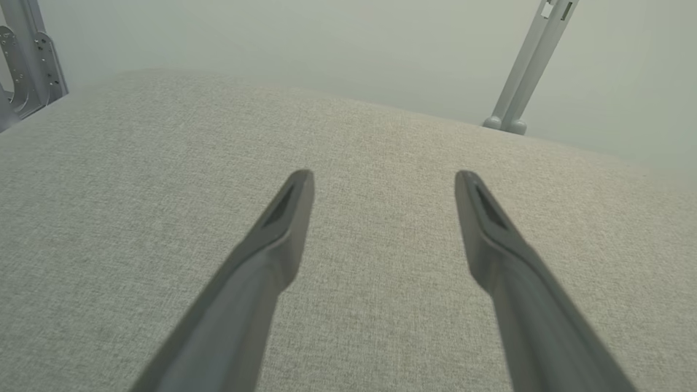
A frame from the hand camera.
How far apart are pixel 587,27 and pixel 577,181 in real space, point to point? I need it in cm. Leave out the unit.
43.3
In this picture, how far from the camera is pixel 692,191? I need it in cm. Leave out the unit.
39.8
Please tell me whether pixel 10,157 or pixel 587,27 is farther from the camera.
pixel 587,27
